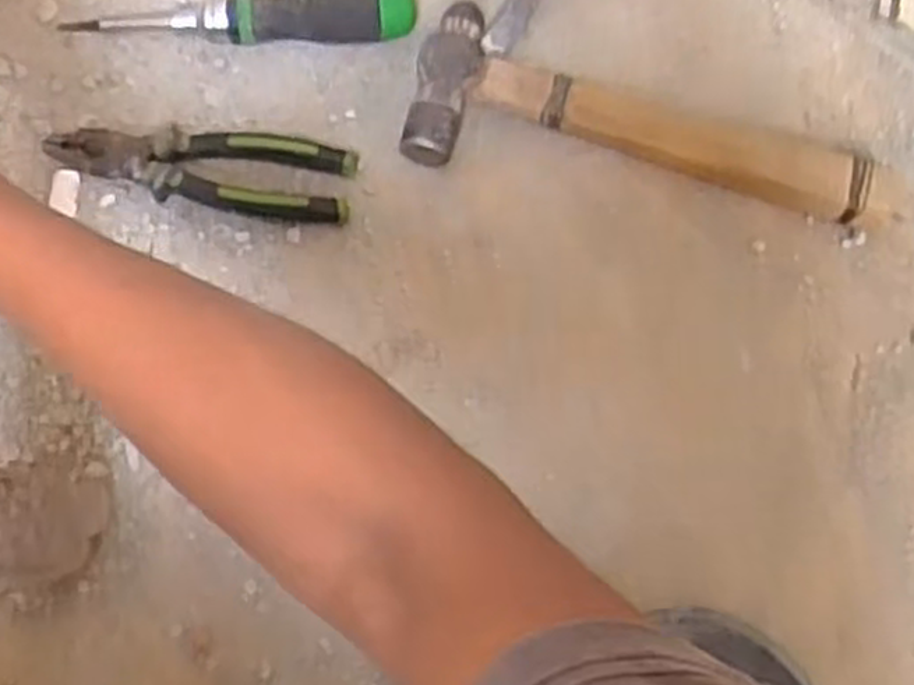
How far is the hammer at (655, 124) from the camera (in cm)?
65.4
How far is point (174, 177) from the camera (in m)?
0.639
